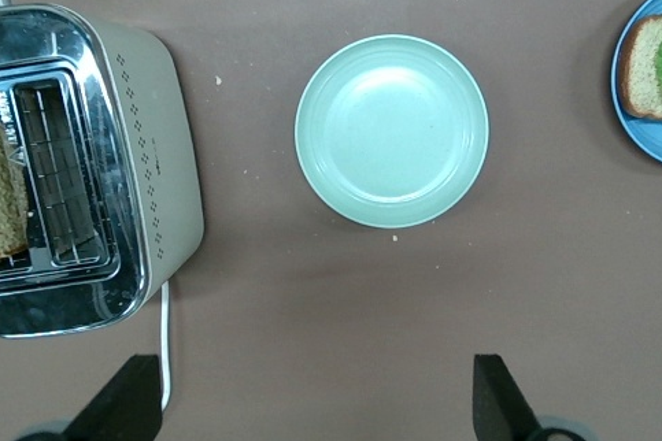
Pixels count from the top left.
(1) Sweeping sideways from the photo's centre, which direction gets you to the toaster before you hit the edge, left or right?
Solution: Left.
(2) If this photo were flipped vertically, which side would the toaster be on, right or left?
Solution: Left.
